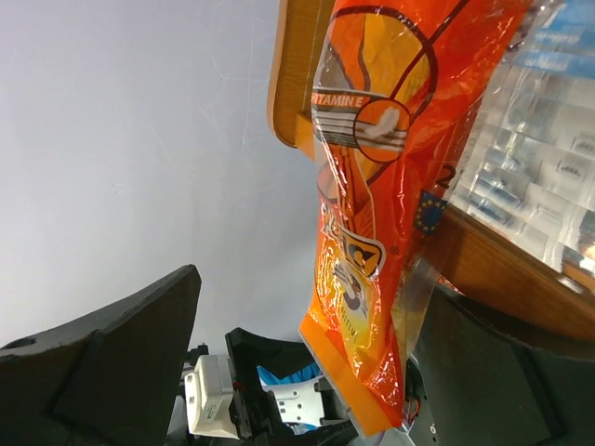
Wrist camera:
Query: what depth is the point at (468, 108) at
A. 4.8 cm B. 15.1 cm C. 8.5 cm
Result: C. 8.5 cm
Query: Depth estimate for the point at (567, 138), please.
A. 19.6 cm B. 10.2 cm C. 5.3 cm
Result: A. 19.6 cm
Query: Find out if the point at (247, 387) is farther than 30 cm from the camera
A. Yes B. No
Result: A. Yes
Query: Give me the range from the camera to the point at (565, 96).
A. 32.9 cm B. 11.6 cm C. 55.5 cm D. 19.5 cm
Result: D. 19.5 cm
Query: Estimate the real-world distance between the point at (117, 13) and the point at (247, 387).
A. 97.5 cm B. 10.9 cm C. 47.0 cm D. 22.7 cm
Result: C. 47.0 cm
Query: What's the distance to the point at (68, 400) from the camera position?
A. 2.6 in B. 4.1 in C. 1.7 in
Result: A. 2.6 in
